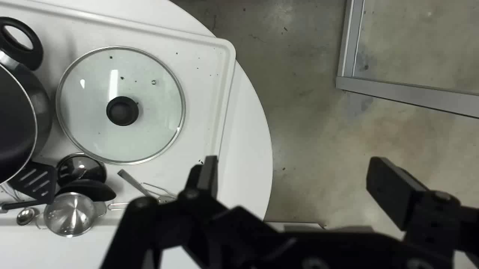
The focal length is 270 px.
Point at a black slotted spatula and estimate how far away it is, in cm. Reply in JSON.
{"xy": [35, 181], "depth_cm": 51.0}
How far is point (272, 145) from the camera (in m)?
1.37
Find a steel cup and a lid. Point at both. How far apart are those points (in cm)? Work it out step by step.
Steel cup: pixel (71, 215), depth ≈ 53.7 cm
Lid: pixel (153, 123), depth ≈ 58.3 cm
Offset across the image ≈ 23.4 cm
Depth offset = 58.3 - 53.7 = 4.6 cm
Distance = √(offset across the image² + depth offset²) = √(23.4² + 4.6²) = 23.8 cm
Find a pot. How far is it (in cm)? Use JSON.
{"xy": [17, 123], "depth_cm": 52.2}
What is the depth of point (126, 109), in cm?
50.1
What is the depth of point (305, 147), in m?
1.41
